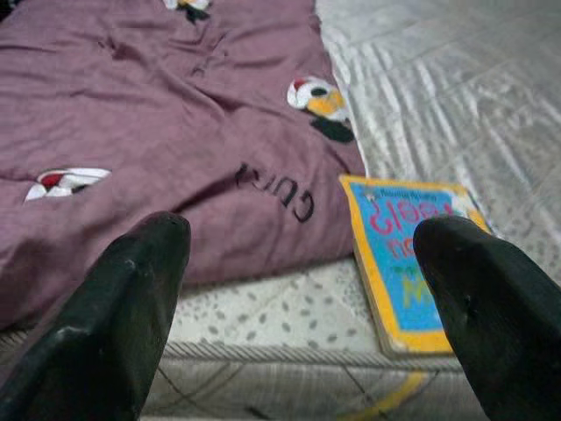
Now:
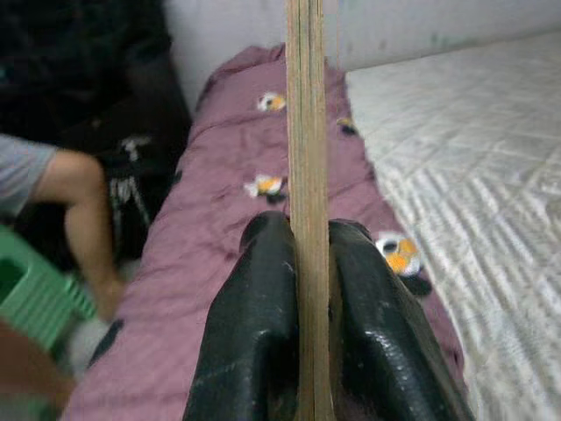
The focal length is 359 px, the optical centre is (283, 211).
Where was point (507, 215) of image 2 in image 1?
[441, 101]
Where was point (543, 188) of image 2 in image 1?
[479, 89]
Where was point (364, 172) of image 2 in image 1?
[309, 21]
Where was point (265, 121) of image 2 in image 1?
out of view
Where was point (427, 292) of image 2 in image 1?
[347, 140]
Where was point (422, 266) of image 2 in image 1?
[347, 119]
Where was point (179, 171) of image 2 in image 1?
out of view
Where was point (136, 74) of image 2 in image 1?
out of view
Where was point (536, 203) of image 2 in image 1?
[470, 98]
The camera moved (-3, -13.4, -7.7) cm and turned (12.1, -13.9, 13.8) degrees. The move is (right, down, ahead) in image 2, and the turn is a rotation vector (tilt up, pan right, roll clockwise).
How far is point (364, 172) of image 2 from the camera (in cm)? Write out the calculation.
In image 1: (309, 21)
Lens distortion: small
Without the rotation = (309, 21) rotated by (-12.1, 13.9, -13.8) degrees = (357, 94)
Parallax in y = 94 - 172 = -78 px
Pixels from centre = 94 - 211 = -117 px
Depth = (focal length × move down - pixels from centre × move ahead) / parallax = (359 × (-13.4) - (-117) × (-7.7)) / (-78) = (-4810.6 - 900.9) / (-78) = -5711.5 / (-78) = 73.2 cm
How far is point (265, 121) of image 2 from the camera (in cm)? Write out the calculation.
In image 1: out of view, so can't triangulate
Estimated depth ≈ 100.7 cm
